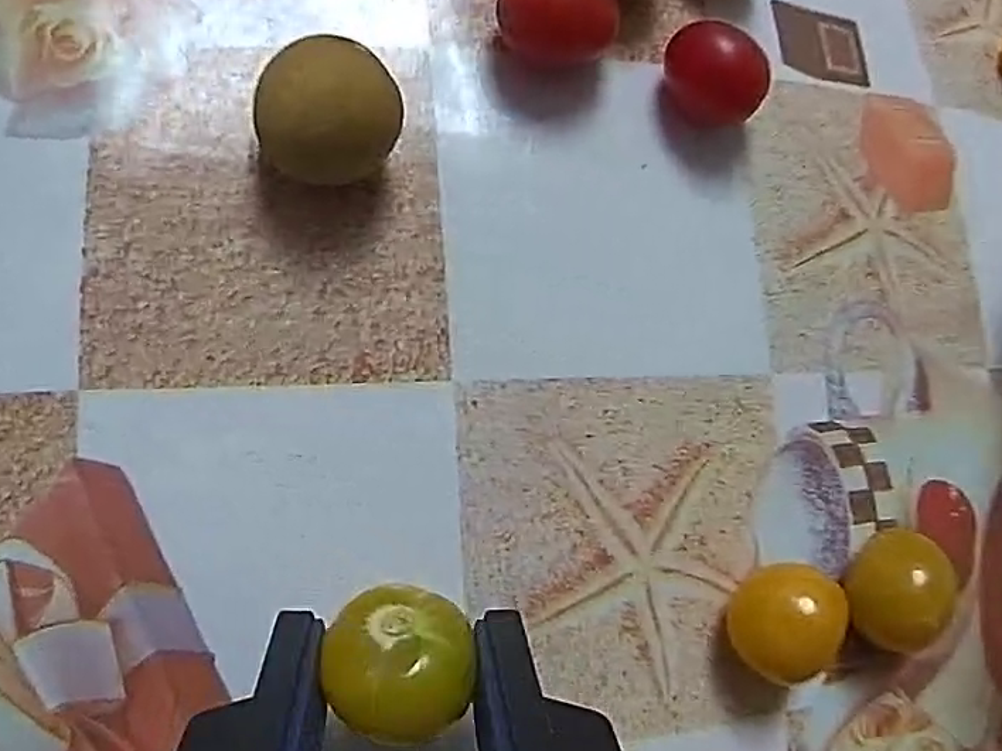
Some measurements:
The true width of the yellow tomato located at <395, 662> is 2.1 centimetres.
